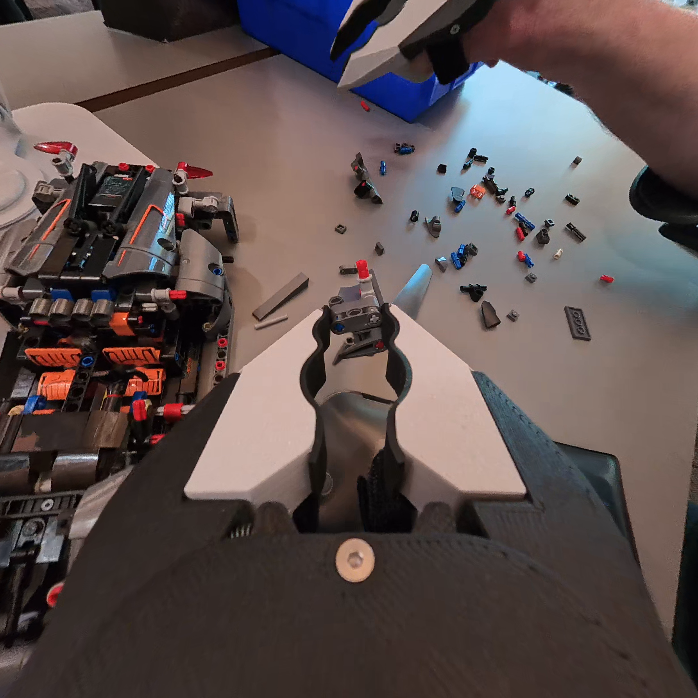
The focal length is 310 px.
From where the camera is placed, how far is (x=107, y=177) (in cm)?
19.7

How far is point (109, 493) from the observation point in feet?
0.417

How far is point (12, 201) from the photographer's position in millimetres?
227

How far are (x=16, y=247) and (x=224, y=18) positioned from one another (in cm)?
44.5

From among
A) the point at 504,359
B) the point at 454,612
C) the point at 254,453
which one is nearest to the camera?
the point at 454,612

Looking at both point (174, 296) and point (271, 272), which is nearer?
point (174, 296)

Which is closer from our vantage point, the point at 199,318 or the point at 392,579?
the point at 392,579

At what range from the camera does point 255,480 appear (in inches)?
2.59

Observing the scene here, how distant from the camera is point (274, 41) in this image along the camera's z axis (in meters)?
0.396

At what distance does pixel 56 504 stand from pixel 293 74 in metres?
0.479

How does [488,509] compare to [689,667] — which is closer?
[488,509]

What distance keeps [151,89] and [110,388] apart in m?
0.347

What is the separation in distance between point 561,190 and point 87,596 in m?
0.488

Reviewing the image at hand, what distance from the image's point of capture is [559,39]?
226 millimetres

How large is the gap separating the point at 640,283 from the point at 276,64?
48.9cm

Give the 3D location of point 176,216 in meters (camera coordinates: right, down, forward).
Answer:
(-0.106, -0.083, 0.197)

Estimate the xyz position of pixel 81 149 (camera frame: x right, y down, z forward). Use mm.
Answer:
(-224, -169, 268)

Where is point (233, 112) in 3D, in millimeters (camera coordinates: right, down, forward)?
(-121, -251, 331)

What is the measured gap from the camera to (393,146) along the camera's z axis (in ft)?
1.146

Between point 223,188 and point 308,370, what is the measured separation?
0.837ft

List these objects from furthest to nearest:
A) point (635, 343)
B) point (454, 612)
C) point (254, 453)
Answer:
point (635, 343), point (254, 453), point (454, 612)

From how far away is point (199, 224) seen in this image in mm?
233

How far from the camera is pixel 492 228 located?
1.025 ft
